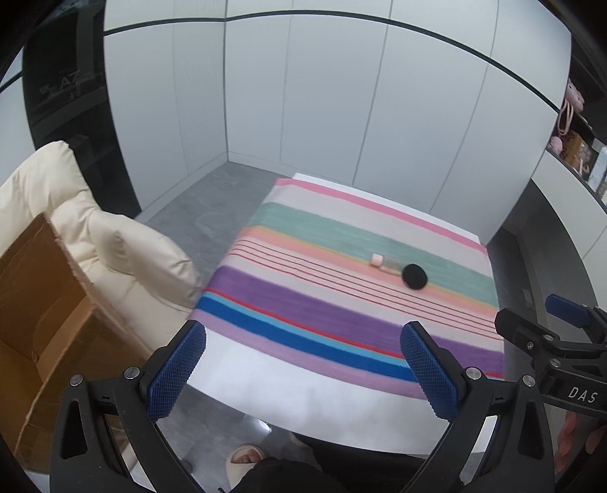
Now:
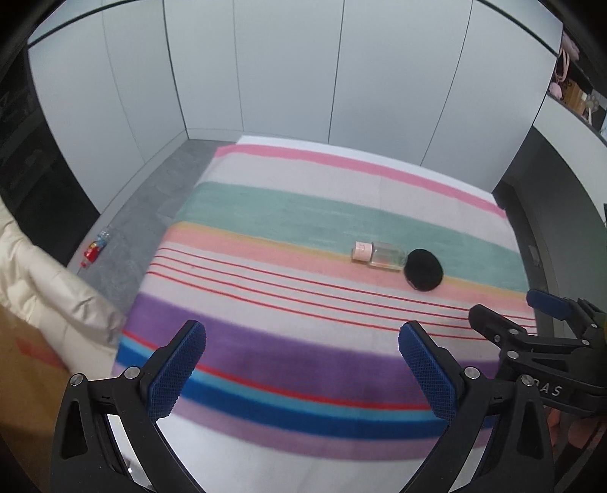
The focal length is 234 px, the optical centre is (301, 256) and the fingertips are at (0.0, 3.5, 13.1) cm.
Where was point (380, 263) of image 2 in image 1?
[387, 268]
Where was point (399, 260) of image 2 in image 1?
[399, 268]
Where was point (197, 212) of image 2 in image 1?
[269, 221]
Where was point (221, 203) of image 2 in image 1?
[286, 218]
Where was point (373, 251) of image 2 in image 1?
[383, 261]
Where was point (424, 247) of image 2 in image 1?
[416, 263]
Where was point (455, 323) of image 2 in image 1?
[435, 313]
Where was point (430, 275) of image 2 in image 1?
[418, 280]
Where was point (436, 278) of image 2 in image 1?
[422, 283]
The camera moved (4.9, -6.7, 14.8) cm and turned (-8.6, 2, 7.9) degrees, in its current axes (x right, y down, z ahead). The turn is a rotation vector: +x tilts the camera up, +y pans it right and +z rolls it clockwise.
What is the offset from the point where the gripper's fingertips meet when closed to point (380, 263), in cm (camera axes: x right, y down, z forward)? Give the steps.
In image 1: (387, 268)
Lens distortion: small
Corrected for the turn = (387, 268) rotated by (8.6, -2, -7.9) degrees = (377, 222)
Parallax in y = 222 - 263 = -41 px
Pixels from centre = 222 - 256 = -34 px
Depth = (focal length × move down - pixels from centre × move ahead) / parallax = (234 × (-6.7) - (-34) × 14.8) / (-41) = (-1567.8 - (-503.2)) / (-41) = -1064.6 / (-41) = 26.0 cm
Right of the camera ≈ 9.2 cm
Down from the camera ≈ 0.8 cm
From the fingertips = (right, down, depth) - fingertips = (9.2, 0.8, 26.0) - (0.0, 3.5, 13.1) = (9.2, -2.7, 12.9) cm
Would closing now pinch that exact spot? no
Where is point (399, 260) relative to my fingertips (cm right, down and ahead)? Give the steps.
In image 1: (399, 268)
Lens distortion: small
Corrected for the turn = (399, 268) rotated by (8.6, -2, -7.9) degrees = (389, 220)
Parallax in y = 220 - 260 = -40 px
Pixels from centre = 220 - 256 = -36 px
Depth = (focal length × move down - pixels from centre × move ahead) / parallax = (234 × (-6.7) - (-36) × 14.8) / (-40) = (-1567.8 - (-532.8)) / (-40) = -1035 / (-40) = 25.9 cm
Right of the camera ≈ 11.6 cm
Down from the camera ≈ 0.5 cm
From the fingertips = (right, down, depth) - fingertips = (11.6, 0.5, 25.9) - (0.0, 3.5, 13.1) = (11.6, -3.0, 12.8) cm
Would closing now pinch that exact spot? no
